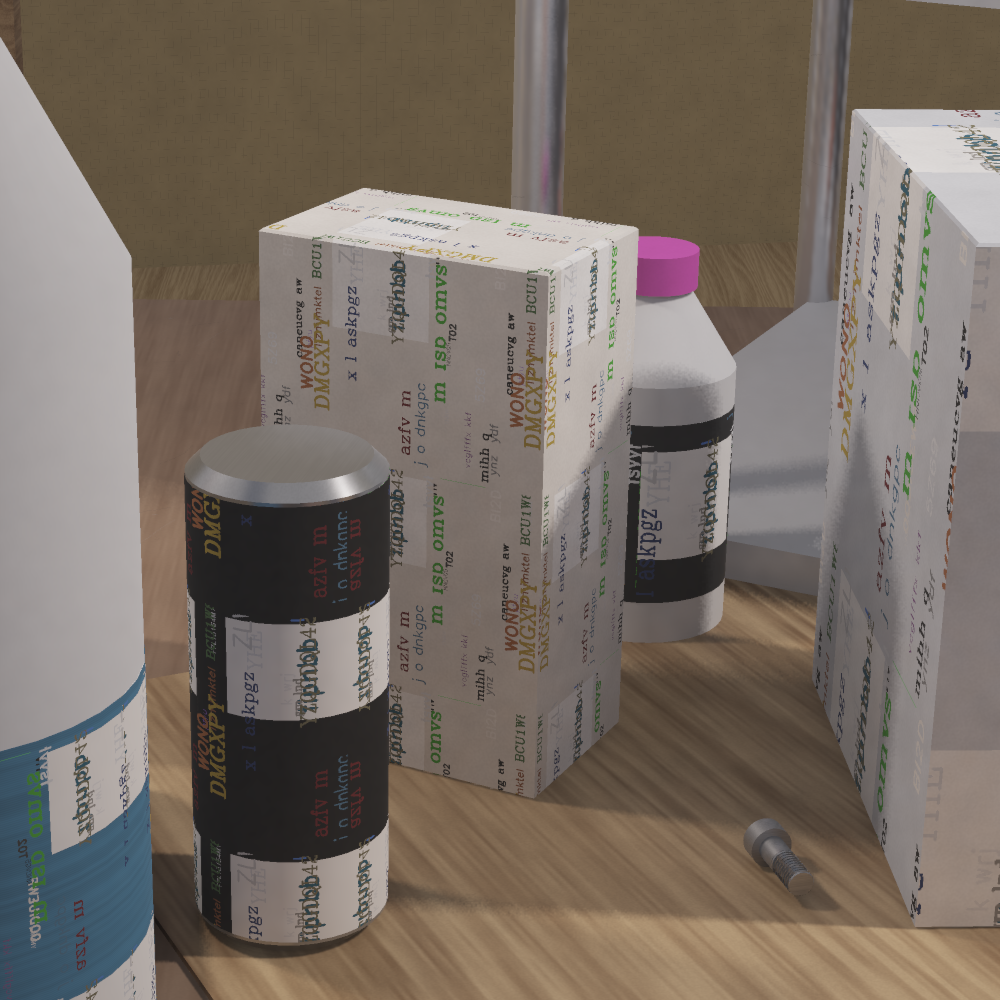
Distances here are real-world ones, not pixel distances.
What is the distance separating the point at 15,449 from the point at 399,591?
1.103 feet

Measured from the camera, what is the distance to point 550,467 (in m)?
0.718

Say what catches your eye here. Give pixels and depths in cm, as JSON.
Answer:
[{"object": "bolt", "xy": [777, 855], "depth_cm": 70.4}]

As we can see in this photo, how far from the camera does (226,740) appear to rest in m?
0.646

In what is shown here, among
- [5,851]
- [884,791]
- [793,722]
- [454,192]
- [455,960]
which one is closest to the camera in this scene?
[5,851]

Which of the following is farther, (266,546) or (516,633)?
(516,633)

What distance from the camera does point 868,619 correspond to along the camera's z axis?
2.445 ft

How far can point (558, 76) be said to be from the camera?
884 millimetres

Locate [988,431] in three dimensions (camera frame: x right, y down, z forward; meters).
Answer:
(0.125, -0.017, 0.634)

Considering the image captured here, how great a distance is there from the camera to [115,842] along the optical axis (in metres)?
0.465

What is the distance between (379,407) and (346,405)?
0.011 meters

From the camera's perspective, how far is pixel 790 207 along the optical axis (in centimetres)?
421.7

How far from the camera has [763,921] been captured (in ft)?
2.256

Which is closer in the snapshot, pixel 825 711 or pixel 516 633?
pixel 516 633

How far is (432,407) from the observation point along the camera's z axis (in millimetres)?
725

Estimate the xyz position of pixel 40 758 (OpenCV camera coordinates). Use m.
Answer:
(-0.082, 0.046, 0.442)

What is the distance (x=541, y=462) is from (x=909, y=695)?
123mm

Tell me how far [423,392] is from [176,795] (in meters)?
0.144
